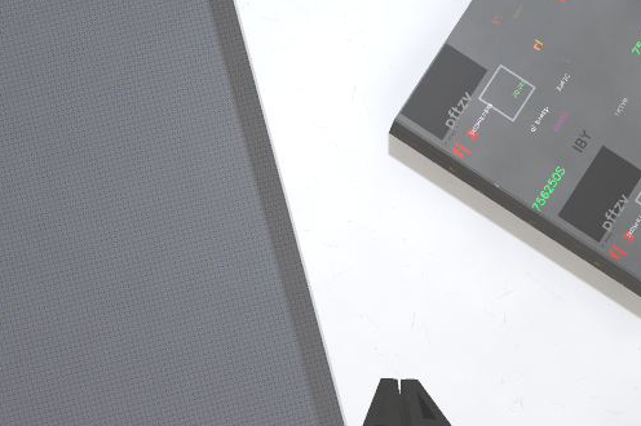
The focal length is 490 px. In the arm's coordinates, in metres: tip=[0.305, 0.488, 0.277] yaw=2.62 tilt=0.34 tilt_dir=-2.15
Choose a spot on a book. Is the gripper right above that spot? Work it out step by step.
Book: pixel (596, 120)
Spot straight below the gripper: (361, 300)
Offset right in the image ≈ 0.134 m
Offset up in the image ≈ 0.112 m
Image right, in the arm's axes = (cos(yaw), sin(yaw)) = (cos(2.62), sin(2.62)) = (-0.867, 0.498)
Image up, in the arm's axes = (-sin(yaw), cos(yaw)) = (-0.498, -0.867)
Move = offset right × image right + offset up × image up = 0.134 × (-0.867, 0.498) + 0.112 × (-0.498, -0.867) = (-0.172, -0.030) m
Goal = tip + move = (0.305, 0.488) + (-0.172, -0.030) = (0.133, 0.458) m
Distance to move = √((-0.172)² + (-0.030)²) = 0.175 m
Lined up (within 0.02 m)? 0.175 ≥ 0.02, so no
